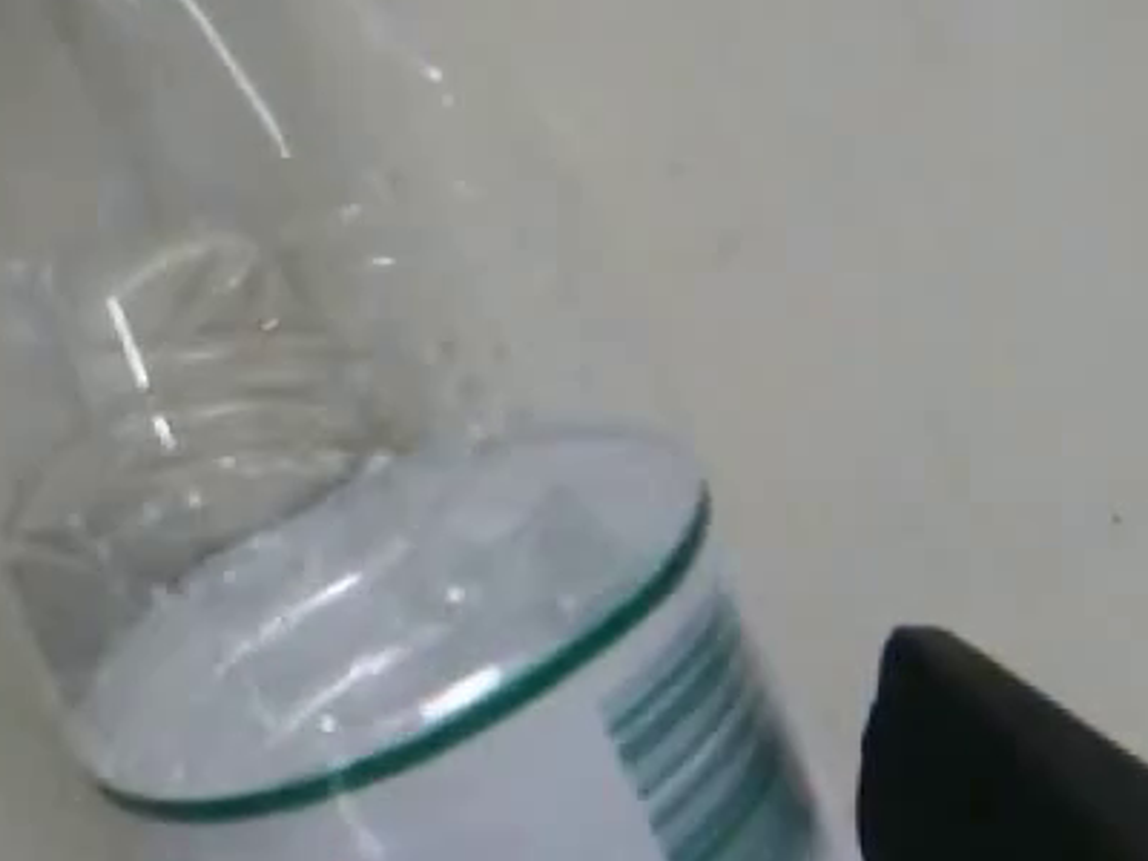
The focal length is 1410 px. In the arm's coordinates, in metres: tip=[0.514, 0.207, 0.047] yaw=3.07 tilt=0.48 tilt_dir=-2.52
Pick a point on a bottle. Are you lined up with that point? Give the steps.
Bottle: pixel (363, 581)
Spot straight below the gripper: (408, 728)
Gap right in the image ~ -0.006 m
Gap up in the image ~ 0.014 m
Image right, in the arm's axes = (cos(yaw), sin(yaw)) = (cos(3.07), sin(3.07)) = (-0.997, 0.072)
Image up, in the arm's axes = (-sin(yaw), cos(yaw)) = (-0.072, -0.997)
Move = gap right * image right + gap up * image up = -0.006 * (-0.997, 0.072) + 0.014 * (-0.072, -0.997) = (0.005, -0.014) m
New position = tip + move = (0.514, 0.207) + (0.005, -0.014) = (0.519, 0.193) m
Distance to move = sqrt(0.005**2 + (-0.014)**2) = 0.015 m
Lined up (within 0.02 m)? 0.015 < 0.02, so yes
